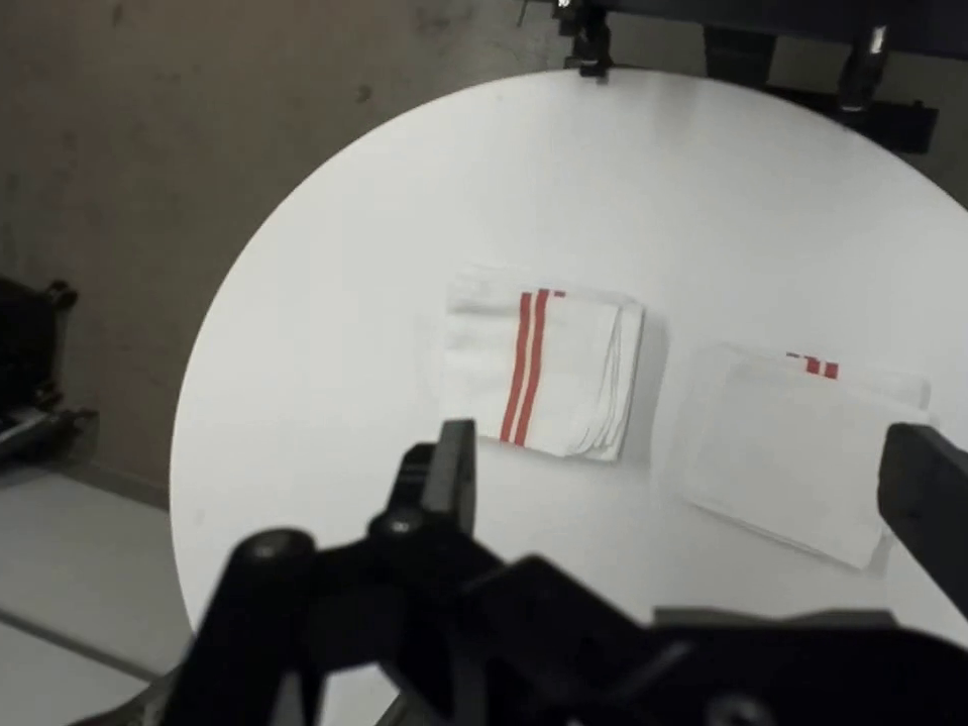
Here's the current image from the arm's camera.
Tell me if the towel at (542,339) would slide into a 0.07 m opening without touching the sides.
no

